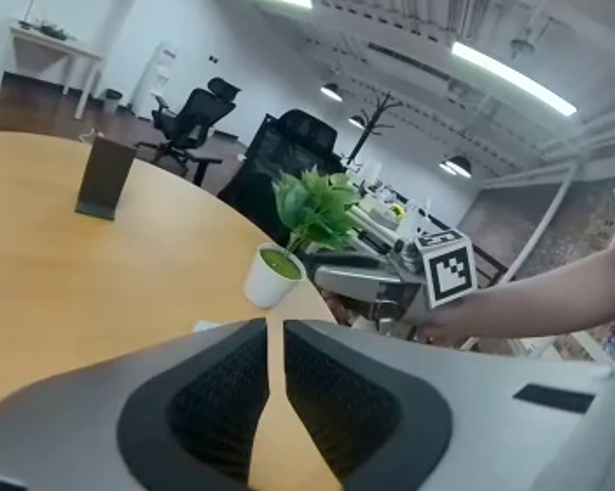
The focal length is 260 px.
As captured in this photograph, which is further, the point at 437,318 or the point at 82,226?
the point at 82,226

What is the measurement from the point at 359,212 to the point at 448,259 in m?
1.80

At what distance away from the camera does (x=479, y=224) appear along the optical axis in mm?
4993

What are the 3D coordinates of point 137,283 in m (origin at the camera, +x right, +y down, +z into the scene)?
(-0.279, 0.076, 0.394)

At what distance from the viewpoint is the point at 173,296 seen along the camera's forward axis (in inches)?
16.81

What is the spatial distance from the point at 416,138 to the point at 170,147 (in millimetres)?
4594

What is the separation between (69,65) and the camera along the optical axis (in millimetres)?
1984

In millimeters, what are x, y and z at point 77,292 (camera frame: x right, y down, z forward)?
(-326, 87, 307)

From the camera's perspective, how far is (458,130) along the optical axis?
454.9cm

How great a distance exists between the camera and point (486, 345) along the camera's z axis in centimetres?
276.0

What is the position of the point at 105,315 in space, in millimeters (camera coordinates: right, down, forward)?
(-280, 114, 318)

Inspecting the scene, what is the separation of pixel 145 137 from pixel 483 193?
6512 millimetres

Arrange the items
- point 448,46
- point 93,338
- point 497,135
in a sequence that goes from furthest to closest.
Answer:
point 497,135, point 448,46, point 93,338

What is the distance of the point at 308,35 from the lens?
14.230ft

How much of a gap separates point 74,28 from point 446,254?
13.588 ft

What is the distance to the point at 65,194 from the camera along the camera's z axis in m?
0.41

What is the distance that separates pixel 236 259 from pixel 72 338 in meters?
0.40

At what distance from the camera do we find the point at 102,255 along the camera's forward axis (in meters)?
0.38

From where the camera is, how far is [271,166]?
4.353ft

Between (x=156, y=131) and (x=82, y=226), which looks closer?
(x=82, y=226)

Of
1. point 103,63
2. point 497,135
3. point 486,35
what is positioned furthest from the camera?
point 497,135

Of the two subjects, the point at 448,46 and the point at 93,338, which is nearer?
the point at 93,338

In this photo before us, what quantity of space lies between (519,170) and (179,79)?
6.80 m
